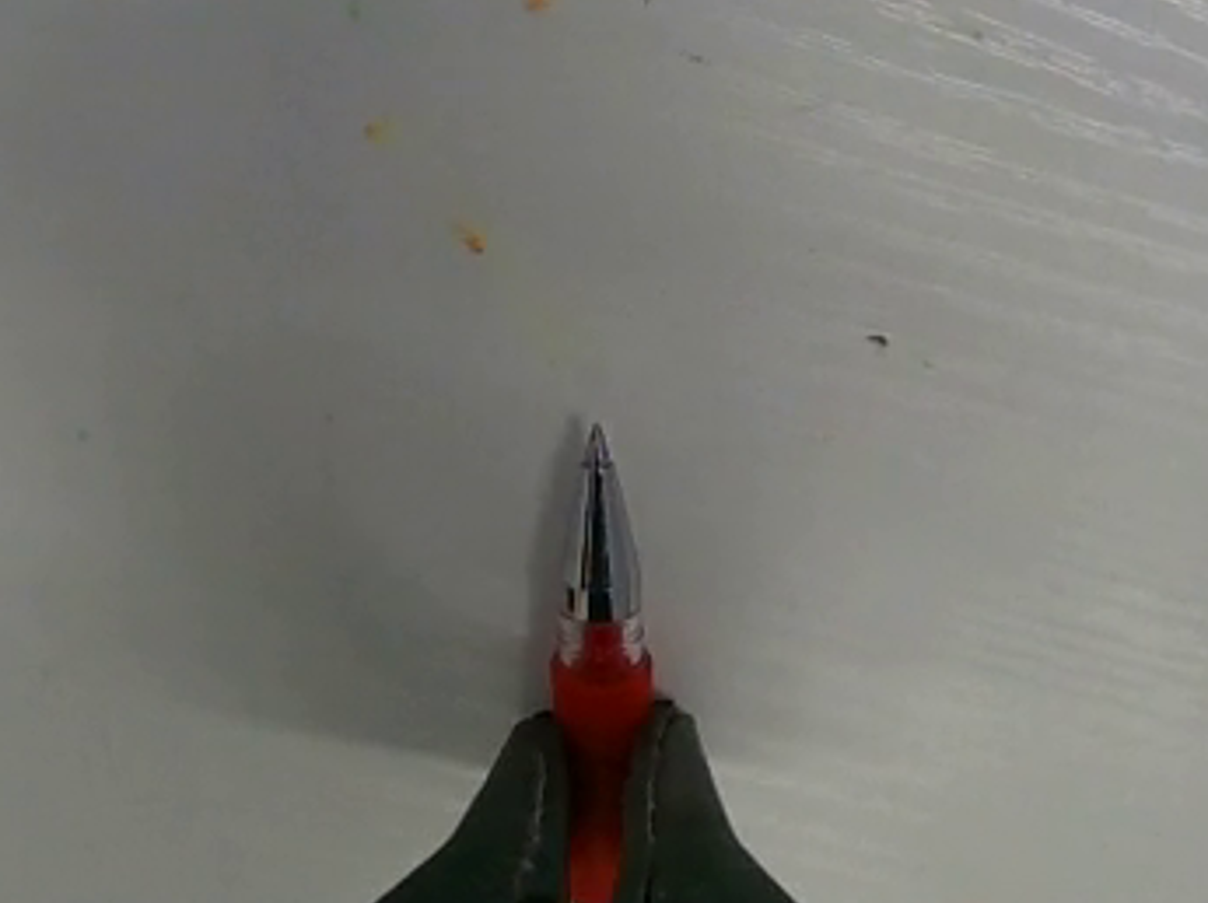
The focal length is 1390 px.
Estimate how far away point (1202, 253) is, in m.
0.127
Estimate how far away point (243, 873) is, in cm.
16.0
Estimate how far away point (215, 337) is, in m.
0.130
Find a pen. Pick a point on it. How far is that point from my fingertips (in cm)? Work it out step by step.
Where the fingertips would meet: at (613, 746), depth ≈ 14.9 cm
Pen: at (604, 677), depth ≈ 14.0 cm
Forward = object depth - fingertip depth = 14.0 - 14.9 = -0.9 cm
Right of the fingertips ≈ -0.1 cm
Down from the fingertips ≈ -0.8 cm
Straight-line distance = √(forward² + right² + down²) = √((-0.9)² + (-0.1)² + (-0.8)²) = 1.2 cm
